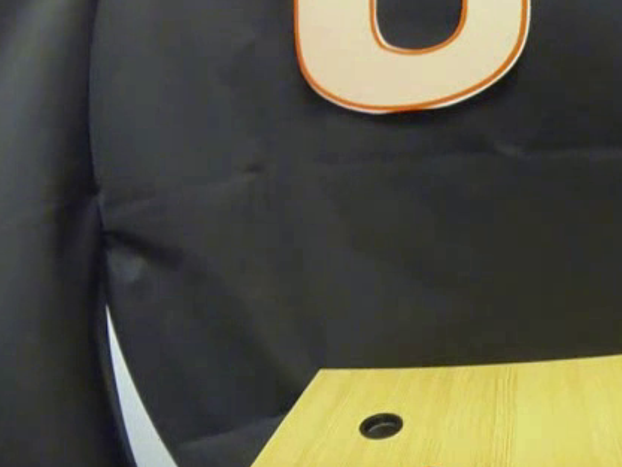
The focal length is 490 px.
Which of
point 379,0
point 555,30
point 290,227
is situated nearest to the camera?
point 555,30

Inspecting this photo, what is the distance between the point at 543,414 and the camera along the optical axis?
0.517 meters

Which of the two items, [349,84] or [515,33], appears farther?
[349,84]

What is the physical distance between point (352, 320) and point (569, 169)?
0.415m

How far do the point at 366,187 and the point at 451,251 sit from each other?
15.7 cm

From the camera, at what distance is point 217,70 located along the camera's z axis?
0.717 meters

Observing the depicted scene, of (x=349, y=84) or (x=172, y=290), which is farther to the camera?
(x=172, y=290)

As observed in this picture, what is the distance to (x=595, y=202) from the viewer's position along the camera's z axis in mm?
523

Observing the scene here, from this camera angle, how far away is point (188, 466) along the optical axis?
82.4 cm

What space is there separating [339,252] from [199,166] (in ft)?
0.910

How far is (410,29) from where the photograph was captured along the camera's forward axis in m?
0.574

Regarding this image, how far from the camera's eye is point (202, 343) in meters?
0.789

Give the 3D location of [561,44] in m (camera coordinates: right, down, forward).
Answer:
(0.276, -0.275, 0.482)

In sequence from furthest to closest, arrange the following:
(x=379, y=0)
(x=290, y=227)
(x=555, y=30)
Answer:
(x=290, y=227), (x=379, y=0), (x=555, y=30)

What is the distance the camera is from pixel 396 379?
0.713 meters

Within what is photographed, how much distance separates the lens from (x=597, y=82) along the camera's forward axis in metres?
0.476

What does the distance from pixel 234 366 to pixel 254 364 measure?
0.036m

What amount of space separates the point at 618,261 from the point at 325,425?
0.496 m

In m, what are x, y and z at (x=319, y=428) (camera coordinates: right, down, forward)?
(-0.012, 0.304, 0.630)

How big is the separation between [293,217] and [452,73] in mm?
324

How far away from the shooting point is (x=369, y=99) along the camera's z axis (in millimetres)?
623

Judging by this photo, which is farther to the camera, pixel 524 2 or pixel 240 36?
pixel 240 36

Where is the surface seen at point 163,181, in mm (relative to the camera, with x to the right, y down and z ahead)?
(-253, -93, 749)
